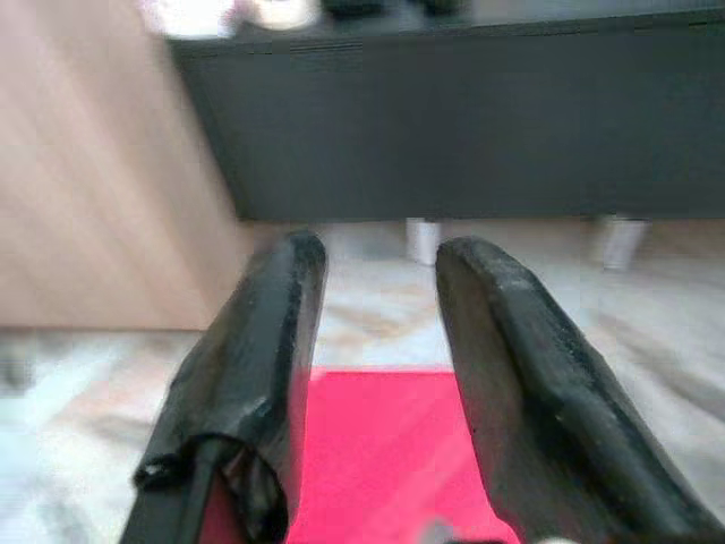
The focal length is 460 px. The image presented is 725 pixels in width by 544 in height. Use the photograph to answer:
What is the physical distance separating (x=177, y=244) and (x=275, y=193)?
20.6 cm

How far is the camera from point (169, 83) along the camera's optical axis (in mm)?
680

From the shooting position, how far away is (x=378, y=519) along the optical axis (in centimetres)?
31.2

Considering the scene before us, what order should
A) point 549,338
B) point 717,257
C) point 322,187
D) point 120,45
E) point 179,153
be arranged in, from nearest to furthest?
1. point 549,338
2. point 120,45
3. point 179,153
4. point 322,187
5. point 717,257

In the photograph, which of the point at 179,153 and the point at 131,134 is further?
the point at 179,153

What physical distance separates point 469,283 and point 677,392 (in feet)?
3.029

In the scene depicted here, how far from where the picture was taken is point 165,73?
2.196ft

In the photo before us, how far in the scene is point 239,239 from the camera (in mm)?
903

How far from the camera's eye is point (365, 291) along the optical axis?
40.58 inches

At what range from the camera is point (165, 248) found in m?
0.724

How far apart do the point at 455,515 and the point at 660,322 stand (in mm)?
774

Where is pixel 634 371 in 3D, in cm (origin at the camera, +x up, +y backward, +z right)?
(-19.5, -83.1, 49.7)

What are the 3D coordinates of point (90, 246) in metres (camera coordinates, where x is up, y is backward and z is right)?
(0.028, -0.738, -0.438)

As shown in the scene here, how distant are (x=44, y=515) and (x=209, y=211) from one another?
23.08 inches

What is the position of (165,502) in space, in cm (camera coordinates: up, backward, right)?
(-3.0, -5.8, -2.5)

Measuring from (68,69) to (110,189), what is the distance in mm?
171

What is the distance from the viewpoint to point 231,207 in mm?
870

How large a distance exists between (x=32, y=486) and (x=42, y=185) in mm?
550

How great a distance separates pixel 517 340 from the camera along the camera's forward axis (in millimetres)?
62

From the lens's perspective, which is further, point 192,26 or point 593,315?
point 593,315

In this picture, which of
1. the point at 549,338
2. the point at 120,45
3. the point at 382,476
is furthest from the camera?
the point at 120,45

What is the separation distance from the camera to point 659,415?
2.557 feet

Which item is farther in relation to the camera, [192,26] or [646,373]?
[646,373]
